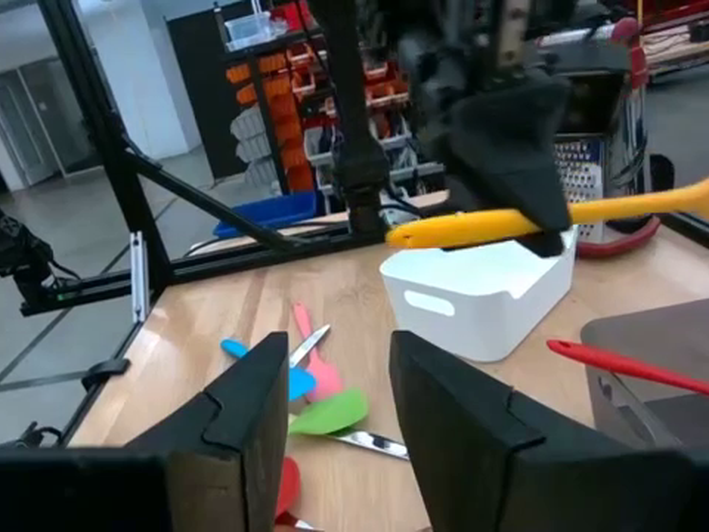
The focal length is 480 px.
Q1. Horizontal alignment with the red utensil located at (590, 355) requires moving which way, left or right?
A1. Right, judging by the image.

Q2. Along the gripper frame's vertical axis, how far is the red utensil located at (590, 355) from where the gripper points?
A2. Go 3.8 in down.

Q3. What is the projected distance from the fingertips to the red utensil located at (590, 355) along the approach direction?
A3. The red utensil located at (590, 355): 6.3 in.

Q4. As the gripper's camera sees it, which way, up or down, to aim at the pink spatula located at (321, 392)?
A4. Needs to go down.

